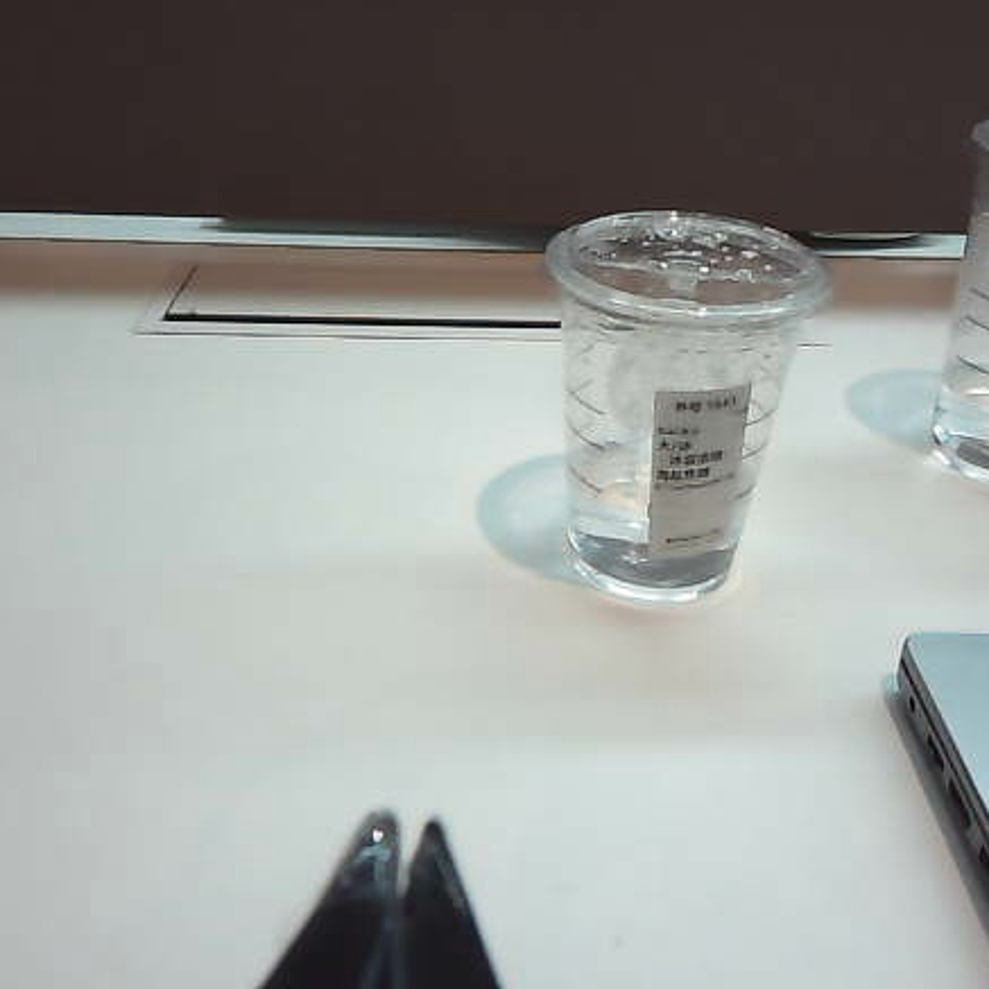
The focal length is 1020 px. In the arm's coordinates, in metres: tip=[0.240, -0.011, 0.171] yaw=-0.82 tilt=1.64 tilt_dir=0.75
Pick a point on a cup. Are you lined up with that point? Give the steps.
Cup: at (682, 413)
Going straight down, the gripper lands: below the image
Gap right in the image ≈ 0.063 m
Gap up in the image ≈ 0.236 m
Image right, in the arm's axes = (cos(yaw), sin(yaw)) = (cos(-0.82), sin(-0.82)) = (0.682, -0.731)
Image up, in the arm's axes = (-sin(yaw), cos(yaw)) = (0.731, 0.682)
Move = gap right * image right + gap up * image up = 0.063 * (0.682, -0.731) + 0.236 * (0.731, 0.682) = (0.215, 0.115) m
New position = tip + move = (0.240, -0.011) + (0.215, 0.115) = (0.455, 0.104) m
Distance to move = sqrt(0.215^2 + 0.115^2) = 0.244 m
Lined up (within 0.02 m)? 0.244 >= 0.02, so no
